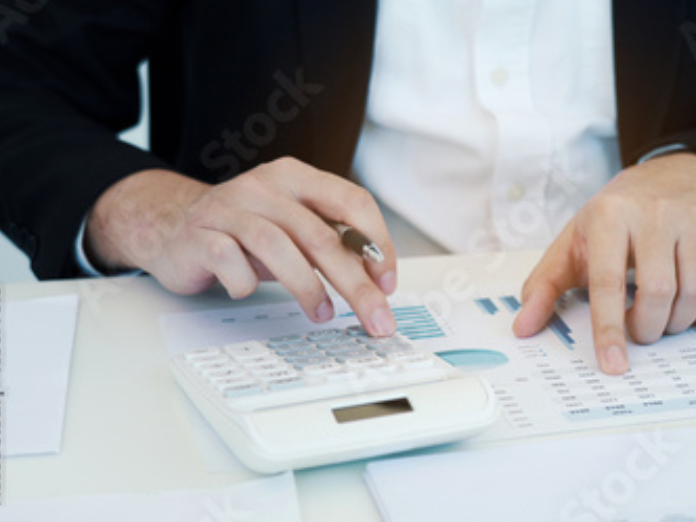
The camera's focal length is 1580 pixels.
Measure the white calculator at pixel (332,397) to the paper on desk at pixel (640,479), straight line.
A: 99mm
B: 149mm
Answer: B
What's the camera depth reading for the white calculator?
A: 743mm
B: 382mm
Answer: A
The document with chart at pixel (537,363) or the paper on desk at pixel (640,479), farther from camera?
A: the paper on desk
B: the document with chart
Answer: B
